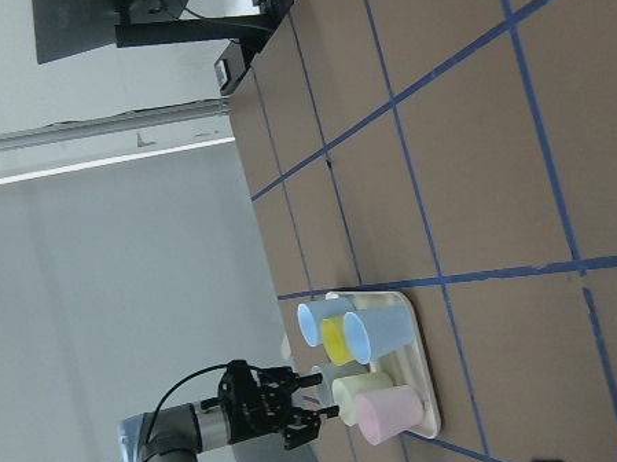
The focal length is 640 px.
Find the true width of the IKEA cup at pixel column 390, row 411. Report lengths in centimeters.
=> Around 6.7 centimetres across.
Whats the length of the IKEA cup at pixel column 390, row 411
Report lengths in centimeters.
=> Looks like 9.6 centimetres.
